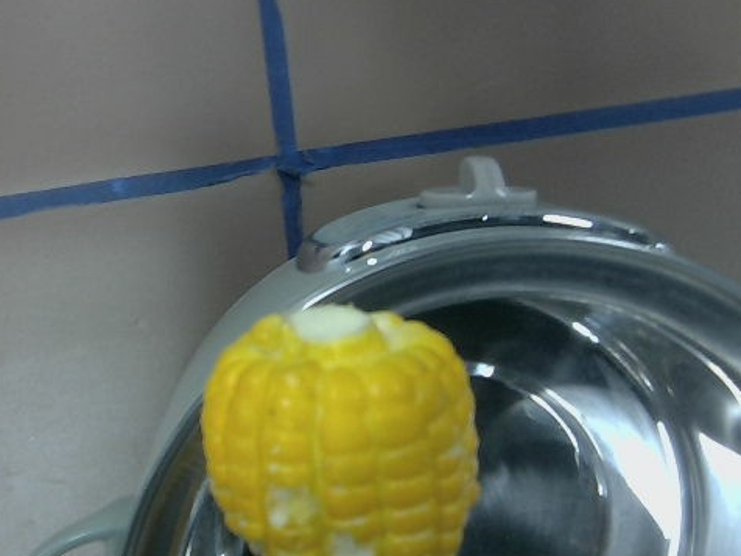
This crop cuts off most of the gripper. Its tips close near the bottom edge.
To line the gripper up with the corn at (337, 416), it should move 0.4 cm left and 4.1 cm up.
Seen from the camera, the corn at (337, 416) lies at a depth of 11.2 cm.
